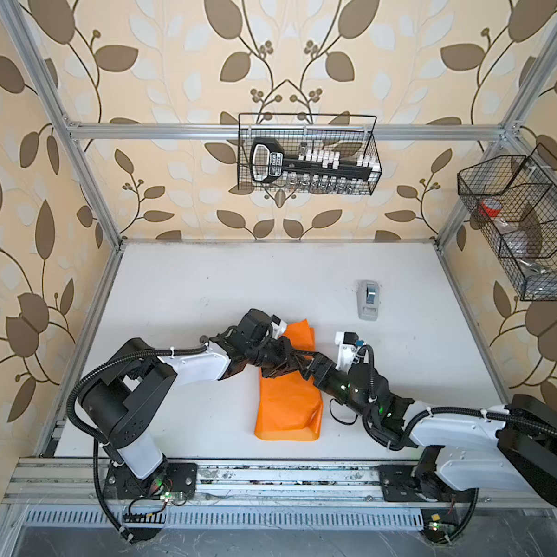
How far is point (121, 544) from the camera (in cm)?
69.1
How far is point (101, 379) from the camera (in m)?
0.486
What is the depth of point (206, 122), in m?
0.929
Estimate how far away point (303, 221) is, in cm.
119.8
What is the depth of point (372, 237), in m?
1.251
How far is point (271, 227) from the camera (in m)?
1.220
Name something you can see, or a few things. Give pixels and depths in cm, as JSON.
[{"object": "white tape dispenser", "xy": [368, 291], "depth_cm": 102.6}, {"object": "red capped item in basket", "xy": [491, 206], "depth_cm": 88.8}, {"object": "aluminium base rail", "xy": [23, 482], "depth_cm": 76.7}, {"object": "black tool set in basket", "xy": [268, 160], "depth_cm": 84.9}]
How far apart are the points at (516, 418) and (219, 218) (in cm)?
96.0
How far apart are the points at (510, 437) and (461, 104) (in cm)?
81.5
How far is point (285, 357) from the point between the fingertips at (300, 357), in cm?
7.7
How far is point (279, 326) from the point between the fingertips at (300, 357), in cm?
9.2
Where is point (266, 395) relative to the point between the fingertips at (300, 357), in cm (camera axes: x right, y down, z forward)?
-8.1, 8.7, -1.3
